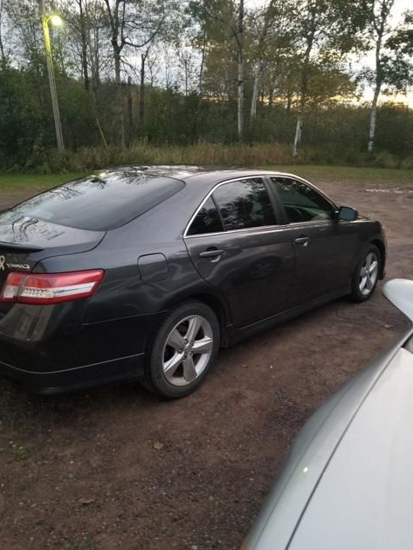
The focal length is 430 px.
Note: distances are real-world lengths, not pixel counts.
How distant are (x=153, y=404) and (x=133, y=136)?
29165 millimetres

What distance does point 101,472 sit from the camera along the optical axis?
7.67ft

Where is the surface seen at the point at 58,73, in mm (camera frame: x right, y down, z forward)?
(-8538, -11574, 24548)

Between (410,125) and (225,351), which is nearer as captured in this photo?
(225,351)

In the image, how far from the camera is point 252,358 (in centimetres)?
363

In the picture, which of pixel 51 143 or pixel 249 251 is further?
pixel 51 143

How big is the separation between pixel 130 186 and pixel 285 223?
138 cm

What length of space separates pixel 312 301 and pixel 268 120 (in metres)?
27.1

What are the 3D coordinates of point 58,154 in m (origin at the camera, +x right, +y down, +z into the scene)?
(-5.87, -4.77, 16.98)

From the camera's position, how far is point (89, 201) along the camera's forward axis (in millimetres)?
3045

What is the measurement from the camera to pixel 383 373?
1705 mm

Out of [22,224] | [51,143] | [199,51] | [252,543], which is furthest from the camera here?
[199,51]

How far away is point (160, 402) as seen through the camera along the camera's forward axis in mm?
2961

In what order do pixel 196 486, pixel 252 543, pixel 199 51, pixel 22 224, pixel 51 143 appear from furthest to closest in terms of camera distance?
pixel 199 51 > pixel 51 143 > pixel 22 224 > pixel 196 486 > pixel 252 543

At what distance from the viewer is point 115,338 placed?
2.51 m

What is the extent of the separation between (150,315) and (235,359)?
1.24 metres

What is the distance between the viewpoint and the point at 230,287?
315 cm

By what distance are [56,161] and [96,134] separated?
7.60 meters

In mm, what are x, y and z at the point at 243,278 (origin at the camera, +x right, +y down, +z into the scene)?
(278, 23, 3236)

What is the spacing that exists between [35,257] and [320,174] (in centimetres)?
1896

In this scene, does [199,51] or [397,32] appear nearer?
[397,32]

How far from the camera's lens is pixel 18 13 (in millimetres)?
31272

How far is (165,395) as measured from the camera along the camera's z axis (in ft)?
9.46
